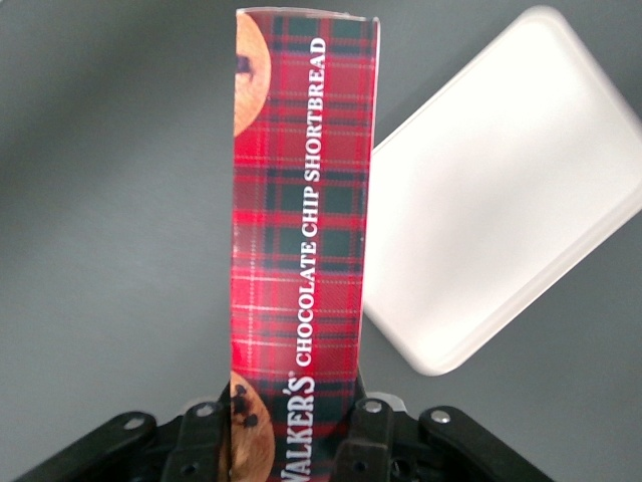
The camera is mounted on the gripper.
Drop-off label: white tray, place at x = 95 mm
- What depth does the camera see the box at x=301, y=232 at in centimetres?
- roughly 11.2 cm
- So which is further, the surface at x=20, y=348 or the surface at x=505, y=468?
- the surface at x=20, y=348
- How far does the surface at x=541, y=225 lie from the point of view of this shot in centimetres?
- roughly 45.0 cm
- Which has the lower depth value, the surface at x=547, y=380 or the surface at x=337, y=152?
- the surface at x=337, y=152
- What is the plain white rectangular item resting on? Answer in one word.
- Table
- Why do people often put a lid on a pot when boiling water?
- A lid traps heat so the water boils faster.
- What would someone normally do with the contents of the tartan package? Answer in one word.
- Eat
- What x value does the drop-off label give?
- The label gives an x value of 95 mm.
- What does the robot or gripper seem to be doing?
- Holding a package above a table
